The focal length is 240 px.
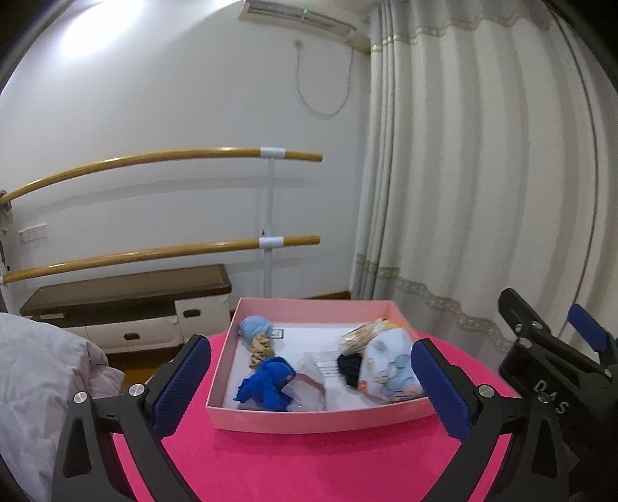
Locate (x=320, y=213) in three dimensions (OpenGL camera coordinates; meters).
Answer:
(0.082, 0.373, -1.599)

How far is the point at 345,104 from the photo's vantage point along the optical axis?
1357mm

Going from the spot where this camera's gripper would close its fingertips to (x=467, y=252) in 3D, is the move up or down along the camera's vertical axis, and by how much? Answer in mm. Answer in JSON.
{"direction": "up", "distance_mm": 110}

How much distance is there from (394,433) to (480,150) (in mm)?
1169

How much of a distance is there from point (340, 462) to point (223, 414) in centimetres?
13.9

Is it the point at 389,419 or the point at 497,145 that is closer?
the point at 389,419

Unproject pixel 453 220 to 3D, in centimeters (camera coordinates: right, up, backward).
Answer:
(68.1, 22.6, -96.4)

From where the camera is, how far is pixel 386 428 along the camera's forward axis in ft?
0.78

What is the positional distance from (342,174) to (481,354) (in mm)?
1398

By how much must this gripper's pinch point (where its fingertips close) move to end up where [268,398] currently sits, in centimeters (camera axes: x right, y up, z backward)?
(-4.5, -11.2, -11.0)

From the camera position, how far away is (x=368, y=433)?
0.23m

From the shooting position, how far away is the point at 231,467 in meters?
0.18

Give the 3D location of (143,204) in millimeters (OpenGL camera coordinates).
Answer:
(-915, 353, -1067)

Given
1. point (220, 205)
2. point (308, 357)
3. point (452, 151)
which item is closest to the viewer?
point (308, 357)

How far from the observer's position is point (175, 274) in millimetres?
1234

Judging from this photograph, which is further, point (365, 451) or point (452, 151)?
point (452, 151)

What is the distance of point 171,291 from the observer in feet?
3.48

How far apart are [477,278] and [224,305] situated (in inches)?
49.18

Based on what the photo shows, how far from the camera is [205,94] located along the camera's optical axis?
3.188 feet

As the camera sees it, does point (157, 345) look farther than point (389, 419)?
Yes

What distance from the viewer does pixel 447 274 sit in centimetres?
104.7

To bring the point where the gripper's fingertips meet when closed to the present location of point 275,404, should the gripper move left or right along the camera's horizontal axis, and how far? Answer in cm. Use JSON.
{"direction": "left", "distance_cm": 3.7}

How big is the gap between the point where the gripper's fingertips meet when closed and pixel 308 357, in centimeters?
26.3

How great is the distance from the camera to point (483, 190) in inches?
32.60

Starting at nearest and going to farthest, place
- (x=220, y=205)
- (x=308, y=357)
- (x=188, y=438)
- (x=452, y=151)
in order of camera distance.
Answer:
1. (x=188, y=438)
2. (x=308, y=357)
3. (x=452, y=151)
4. (x=220, y=205)

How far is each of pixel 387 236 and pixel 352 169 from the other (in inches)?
22.52

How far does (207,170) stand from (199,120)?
0.30 meters
